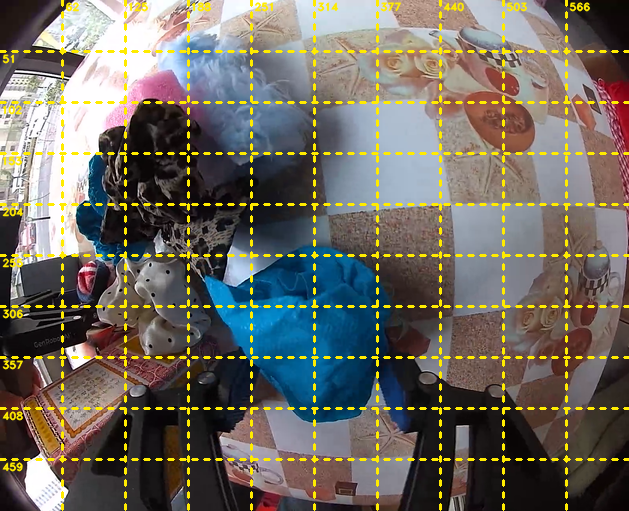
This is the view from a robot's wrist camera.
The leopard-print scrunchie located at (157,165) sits 8.5 cm from the camera.
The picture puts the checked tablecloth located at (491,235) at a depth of 11.3 cm.
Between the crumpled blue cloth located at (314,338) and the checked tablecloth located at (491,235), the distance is 11.5 cm.
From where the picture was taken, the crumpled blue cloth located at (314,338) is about 7.9 cm away.
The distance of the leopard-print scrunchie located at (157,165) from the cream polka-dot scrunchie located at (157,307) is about 8.1 cm.
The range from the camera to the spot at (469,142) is 10.9 cm.
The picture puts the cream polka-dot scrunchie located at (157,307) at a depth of 11.9 cm.
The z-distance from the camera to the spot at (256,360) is 8.5 cm.
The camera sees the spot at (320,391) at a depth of 8.1 cm.
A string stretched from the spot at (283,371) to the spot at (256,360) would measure 1.1 cm.
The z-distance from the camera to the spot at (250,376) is 9.3 cm.
